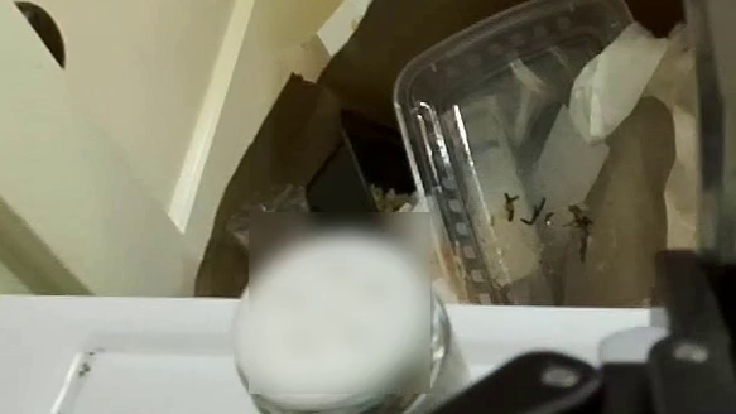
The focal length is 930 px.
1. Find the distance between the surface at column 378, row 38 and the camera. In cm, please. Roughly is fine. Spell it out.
fifty-four centimetres
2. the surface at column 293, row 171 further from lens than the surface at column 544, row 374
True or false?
true
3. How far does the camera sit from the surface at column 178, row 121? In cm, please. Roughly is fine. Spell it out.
ninety-three centimetres
